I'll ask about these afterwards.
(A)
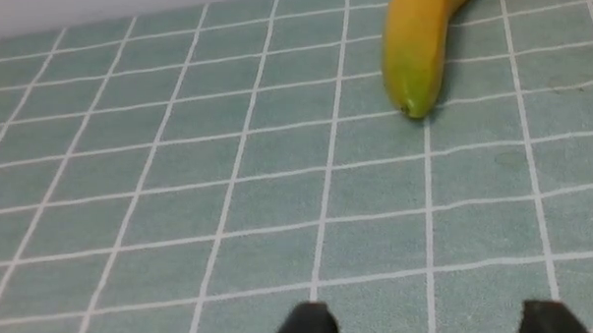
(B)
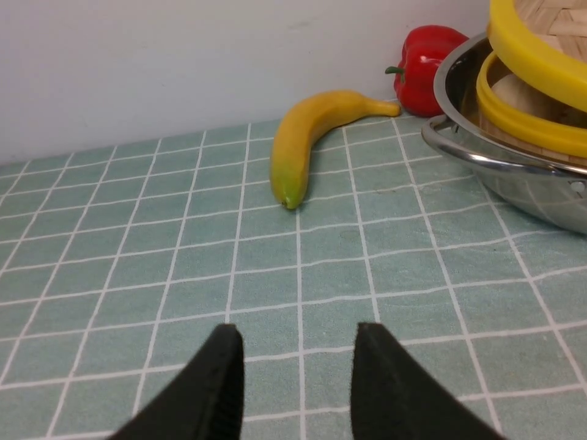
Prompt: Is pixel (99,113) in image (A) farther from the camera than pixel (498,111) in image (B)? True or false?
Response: true

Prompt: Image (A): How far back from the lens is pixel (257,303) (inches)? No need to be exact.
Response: 14 inches

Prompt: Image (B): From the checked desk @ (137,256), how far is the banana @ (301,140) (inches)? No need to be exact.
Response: 6 inches

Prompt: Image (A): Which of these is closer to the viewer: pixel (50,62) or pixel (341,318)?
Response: pixel (341,318)

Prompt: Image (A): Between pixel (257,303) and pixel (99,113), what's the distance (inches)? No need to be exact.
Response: 7 inches

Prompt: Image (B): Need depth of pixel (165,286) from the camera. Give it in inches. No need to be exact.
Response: 15 inches

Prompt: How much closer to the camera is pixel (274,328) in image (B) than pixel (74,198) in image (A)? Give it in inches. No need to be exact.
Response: 4 inches

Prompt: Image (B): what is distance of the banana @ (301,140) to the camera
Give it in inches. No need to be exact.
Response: 18 inches

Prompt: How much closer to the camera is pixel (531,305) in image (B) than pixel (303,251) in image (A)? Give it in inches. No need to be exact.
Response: 2 inches

